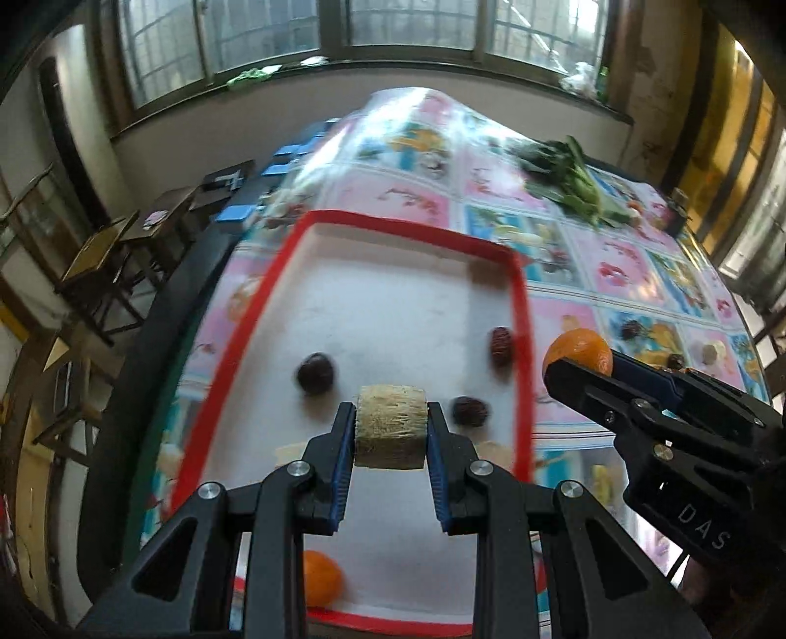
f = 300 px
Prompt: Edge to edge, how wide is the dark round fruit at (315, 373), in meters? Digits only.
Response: 0.026

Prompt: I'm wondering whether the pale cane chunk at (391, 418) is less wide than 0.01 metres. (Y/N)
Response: N.

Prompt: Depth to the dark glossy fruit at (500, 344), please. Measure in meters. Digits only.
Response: 0.215

